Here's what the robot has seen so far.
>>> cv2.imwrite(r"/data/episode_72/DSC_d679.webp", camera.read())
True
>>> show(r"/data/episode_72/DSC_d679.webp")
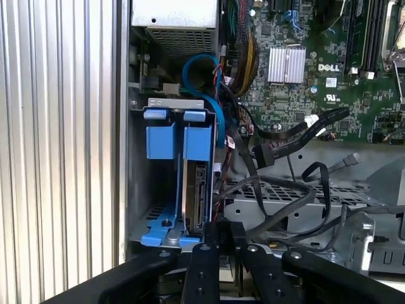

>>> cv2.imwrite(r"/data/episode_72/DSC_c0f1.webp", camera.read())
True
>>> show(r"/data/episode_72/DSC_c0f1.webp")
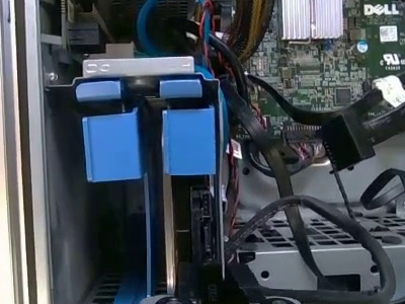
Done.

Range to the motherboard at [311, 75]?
around 11.7 inches
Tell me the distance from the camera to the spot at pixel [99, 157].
around 6.1 inches
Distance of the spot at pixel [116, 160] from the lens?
around 6.1 inches
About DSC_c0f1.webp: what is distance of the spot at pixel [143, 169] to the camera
around 6.4 inches
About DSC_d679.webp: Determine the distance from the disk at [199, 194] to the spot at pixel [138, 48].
around 5.1 inches
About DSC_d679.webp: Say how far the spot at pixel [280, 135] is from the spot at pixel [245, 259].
around 9.4 inches
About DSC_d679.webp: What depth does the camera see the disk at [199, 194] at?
around 8.2 inches
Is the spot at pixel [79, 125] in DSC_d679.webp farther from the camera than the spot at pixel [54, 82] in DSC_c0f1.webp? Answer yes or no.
yes
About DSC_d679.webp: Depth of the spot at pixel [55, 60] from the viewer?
around 13.9 inches
